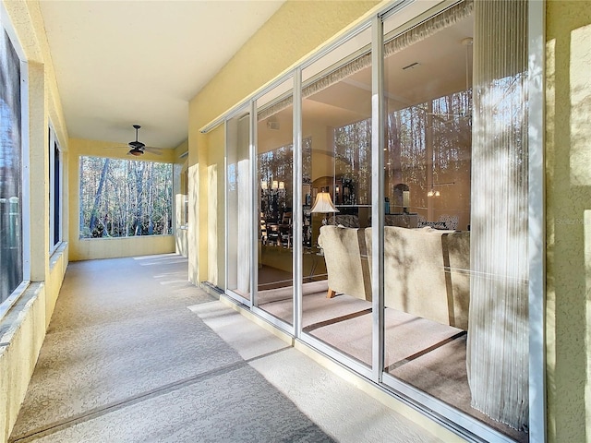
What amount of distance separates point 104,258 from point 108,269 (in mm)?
1890

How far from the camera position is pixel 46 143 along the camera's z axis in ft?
9.98

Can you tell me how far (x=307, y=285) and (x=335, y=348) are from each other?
2.67 ft

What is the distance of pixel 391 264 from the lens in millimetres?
2367

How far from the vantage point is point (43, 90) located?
2.89 m

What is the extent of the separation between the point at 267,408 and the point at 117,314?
2.71m

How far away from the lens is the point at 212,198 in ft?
16.3

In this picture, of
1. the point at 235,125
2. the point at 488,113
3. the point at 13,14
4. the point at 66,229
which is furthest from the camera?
the point at 66,229

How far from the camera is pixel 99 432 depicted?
1737mm

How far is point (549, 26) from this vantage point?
4.31ft

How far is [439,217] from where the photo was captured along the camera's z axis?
2.27 m

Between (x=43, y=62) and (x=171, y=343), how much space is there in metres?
2.91

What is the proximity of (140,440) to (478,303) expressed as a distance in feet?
6.44

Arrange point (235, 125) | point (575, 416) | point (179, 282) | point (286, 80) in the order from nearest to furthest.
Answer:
point (575, 416), point (286, 80), point (235, 125), point (179, 282)

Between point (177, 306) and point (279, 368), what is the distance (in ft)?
7.21

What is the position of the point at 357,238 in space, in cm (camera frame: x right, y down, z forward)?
(57, 16, 286)

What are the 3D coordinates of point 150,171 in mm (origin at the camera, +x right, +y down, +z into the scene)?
(-4263, -1484, 9172)

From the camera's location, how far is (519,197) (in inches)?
57.9

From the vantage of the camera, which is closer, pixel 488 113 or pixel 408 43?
pixel 488 113

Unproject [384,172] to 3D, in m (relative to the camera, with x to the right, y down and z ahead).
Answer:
(0.61, -0.34, 2.14)

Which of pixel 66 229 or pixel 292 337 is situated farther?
pixel 66 229

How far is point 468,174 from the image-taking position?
177 cm

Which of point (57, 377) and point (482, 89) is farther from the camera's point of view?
point (57, 377)
